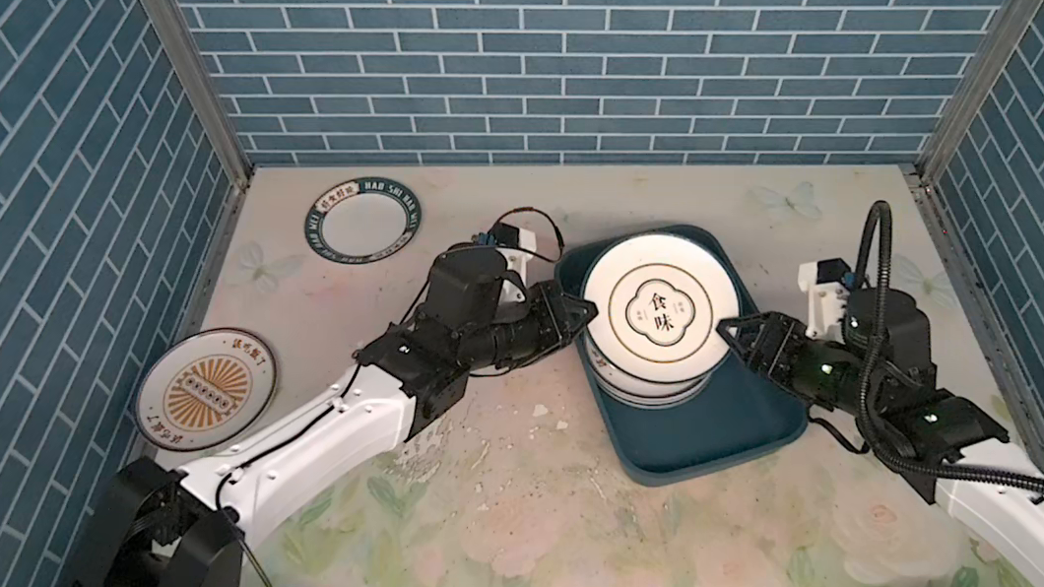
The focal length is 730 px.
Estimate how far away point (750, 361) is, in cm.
73.5
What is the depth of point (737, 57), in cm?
112.5
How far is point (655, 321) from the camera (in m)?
0.818
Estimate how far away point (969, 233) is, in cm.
118.4
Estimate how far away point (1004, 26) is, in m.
1.049
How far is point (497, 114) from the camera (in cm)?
120.3
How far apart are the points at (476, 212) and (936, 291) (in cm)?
72.0
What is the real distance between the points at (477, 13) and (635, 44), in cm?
24.1
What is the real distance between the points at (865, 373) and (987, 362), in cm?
52.3
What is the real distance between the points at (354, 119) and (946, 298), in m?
0.975
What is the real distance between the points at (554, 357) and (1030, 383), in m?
0.729
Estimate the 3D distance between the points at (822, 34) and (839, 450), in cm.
65.2
